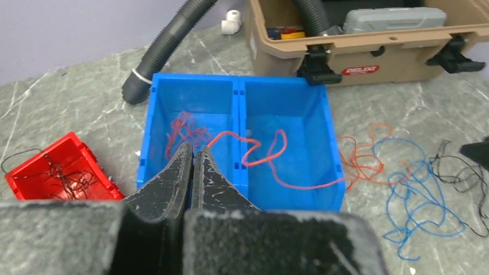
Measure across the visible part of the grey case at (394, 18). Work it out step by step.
Physical size ≈ 20.1 cm
Edge pixels: (345, 22), (446, 15)
Apparent size = √((446 - 345)² + (22 - 15)²) = 101 px
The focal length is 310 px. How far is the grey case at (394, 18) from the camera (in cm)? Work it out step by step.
Depth = focal length · physical size / apparent size = 310 · 20.1 / 101 = 61.7 cm
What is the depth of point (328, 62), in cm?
57.3
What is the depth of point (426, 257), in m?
0.499
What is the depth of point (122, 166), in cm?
57.8
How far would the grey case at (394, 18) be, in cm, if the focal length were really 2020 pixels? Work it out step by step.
Depth = focal length · physical size / apparent size = 2020 · 20.1 / 101 = 402.0 cm
